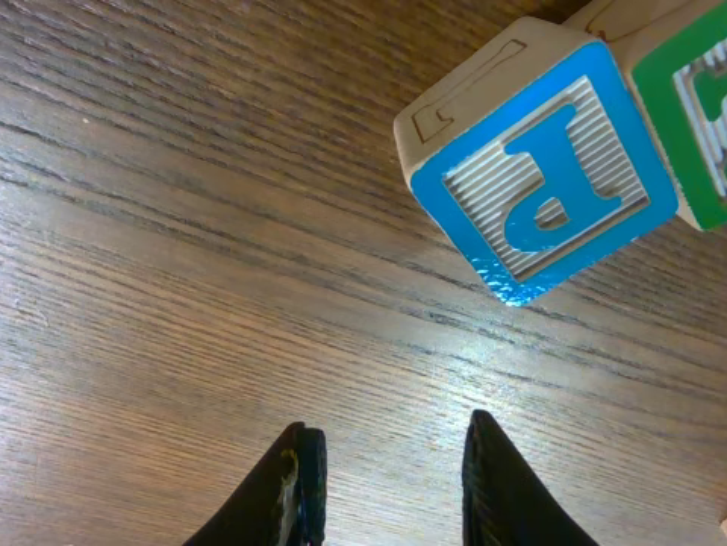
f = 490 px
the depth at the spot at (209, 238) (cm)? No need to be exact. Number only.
11

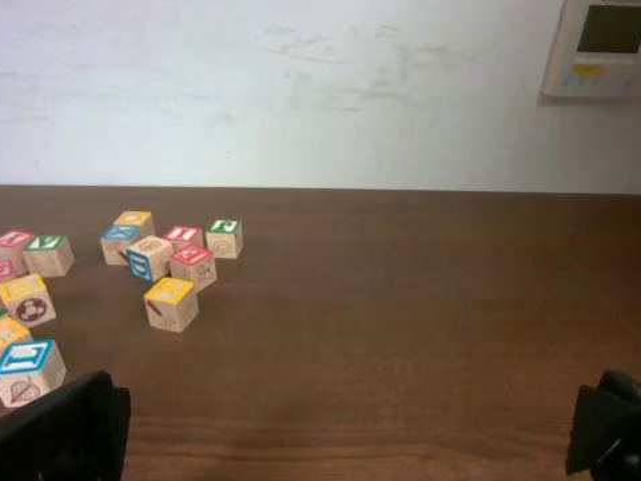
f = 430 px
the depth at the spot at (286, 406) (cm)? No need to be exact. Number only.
30

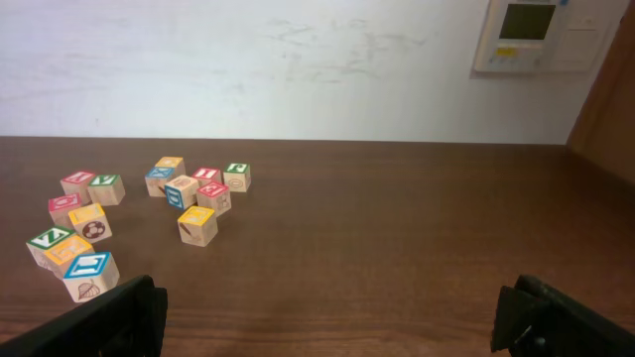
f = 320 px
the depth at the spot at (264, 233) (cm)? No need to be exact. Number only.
38

